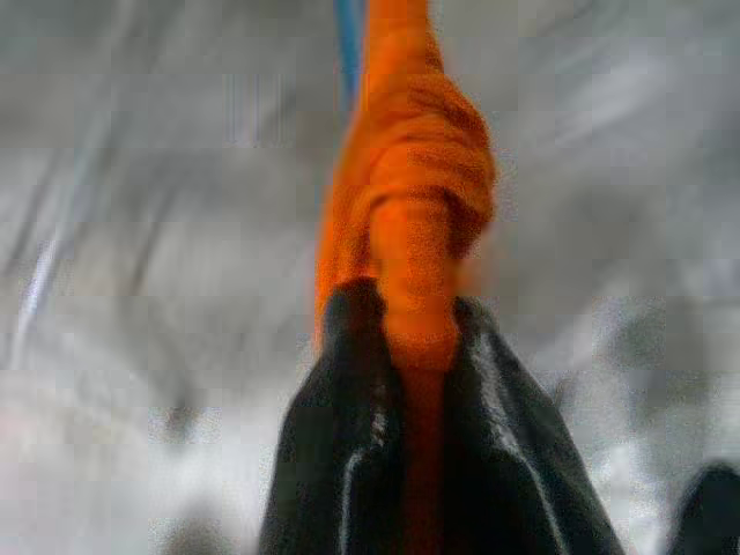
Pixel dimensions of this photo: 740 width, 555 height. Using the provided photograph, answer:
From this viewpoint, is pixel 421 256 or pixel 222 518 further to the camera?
pixel 222 518

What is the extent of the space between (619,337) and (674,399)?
0.335ft

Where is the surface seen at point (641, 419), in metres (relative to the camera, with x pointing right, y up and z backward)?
(0.354, -0.183, -0.604)

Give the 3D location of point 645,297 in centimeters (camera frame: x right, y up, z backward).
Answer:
(37.0, -2.4, -62.1)

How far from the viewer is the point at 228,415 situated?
1.930ft

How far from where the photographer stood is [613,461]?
0.606 m

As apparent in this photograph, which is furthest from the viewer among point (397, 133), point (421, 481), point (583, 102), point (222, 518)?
point (583, 102)

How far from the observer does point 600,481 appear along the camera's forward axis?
0.609 m

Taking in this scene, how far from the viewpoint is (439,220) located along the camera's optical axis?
0.072 meters

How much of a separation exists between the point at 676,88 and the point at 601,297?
0.469m

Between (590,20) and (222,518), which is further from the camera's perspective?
(590,20)

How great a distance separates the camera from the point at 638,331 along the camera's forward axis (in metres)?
0.616

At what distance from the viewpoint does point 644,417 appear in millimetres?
603

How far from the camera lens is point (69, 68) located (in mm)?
857

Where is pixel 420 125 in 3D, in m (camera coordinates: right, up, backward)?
(0.009, 0.029, -0.087)

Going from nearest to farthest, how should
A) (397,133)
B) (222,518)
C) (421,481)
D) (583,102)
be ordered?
(421,481)
(397,133)
(222,518)
(583,102)

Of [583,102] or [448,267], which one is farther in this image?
[583,102]

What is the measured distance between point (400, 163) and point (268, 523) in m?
0.056

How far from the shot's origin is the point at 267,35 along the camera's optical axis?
0.855 meters

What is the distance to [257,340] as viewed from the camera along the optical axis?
23.60 inches

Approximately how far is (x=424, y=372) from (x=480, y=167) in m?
0.039

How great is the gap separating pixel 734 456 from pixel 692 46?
701mm

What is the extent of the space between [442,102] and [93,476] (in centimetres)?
68.7
